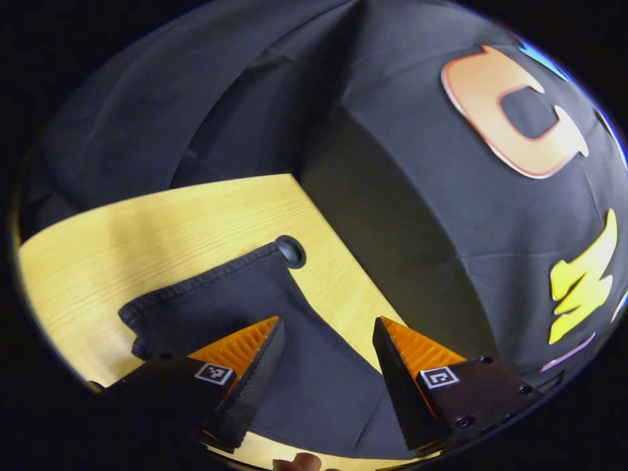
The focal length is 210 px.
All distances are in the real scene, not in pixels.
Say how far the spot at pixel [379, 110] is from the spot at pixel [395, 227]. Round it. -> Somewhere around 21 cm.
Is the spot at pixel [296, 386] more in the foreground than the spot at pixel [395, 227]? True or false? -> true
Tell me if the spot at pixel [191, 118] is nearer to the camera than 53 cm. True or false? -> true
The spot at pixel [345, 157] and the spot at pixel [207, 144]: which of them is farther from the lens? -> Farther: the spot at pixel [207, 144]
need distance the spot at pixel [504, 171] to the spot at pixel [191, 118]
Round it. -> The distance is about 58 cm.
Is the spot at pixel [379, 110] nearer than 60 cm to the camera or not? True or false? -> true
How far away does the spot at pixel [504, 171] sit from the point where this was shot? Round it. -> It's about 20 cm away.
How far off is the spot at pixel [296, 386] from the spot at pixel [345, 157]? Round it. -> Looks like 36 cm.
